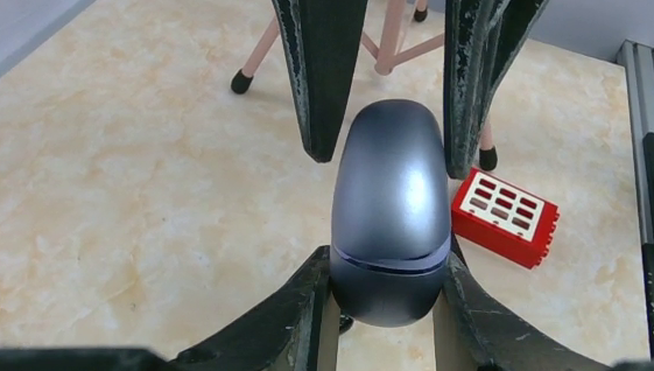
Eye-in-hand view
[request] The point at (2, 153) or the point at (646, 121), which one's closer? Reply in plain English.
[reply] The point at (2, 153), I think.
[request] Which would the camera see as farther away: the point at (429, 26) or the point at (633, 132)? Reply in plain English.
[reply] Farther: the point at (429, 26)
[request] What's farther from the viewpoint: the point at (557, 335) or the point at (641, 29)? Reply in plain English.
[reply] The point at (641, 29), by depth.
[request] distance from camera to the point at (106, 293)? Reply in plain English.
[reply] Roughly 43.0 centimeters from the viewpoint.
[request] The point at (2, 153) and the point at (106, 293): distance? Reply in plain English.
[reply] Straight line: 19.4 centimeters.
